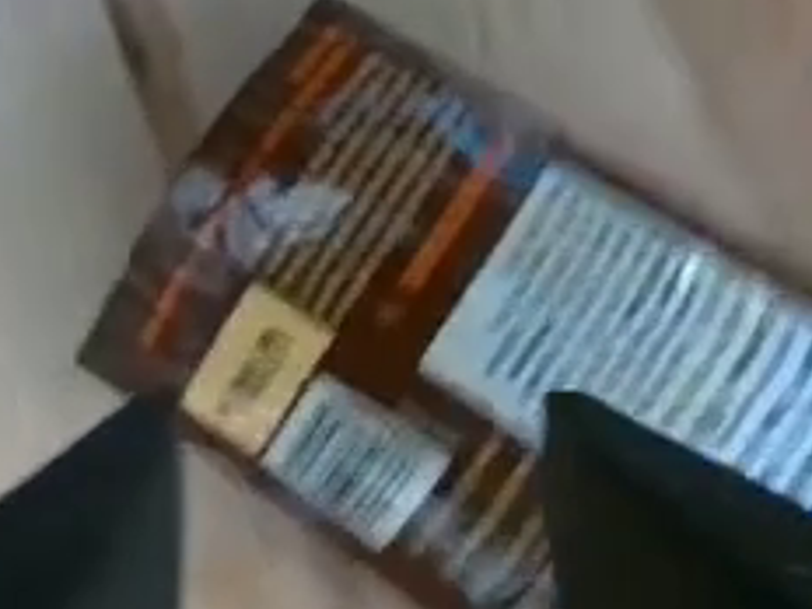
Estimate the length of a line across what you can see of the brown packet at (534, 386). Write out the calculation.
Actual size ≈ 7.6 cm
Edge pixels: (406, 593), (650, 201)
Apparent size = sqrt((650 - 406)^2 + (593 - 201)^2) = 462 px
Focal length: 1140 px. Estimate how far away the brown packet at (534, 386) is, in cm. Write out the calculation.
Distance from the camera = focal length * actual size / apparent size = 1140 * 7.6 / 462 = 18.8 cm
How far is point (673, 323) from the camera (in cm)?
18.2
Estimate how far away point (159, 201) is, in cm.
20.1
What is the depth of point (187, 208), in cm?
20.0
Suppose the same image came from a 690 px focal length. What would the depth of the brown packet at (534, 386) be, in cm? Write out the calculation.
Distance from the camera = focal length * actual size / apparent size = 690 * 7.6 / 462 = 11.4 cm
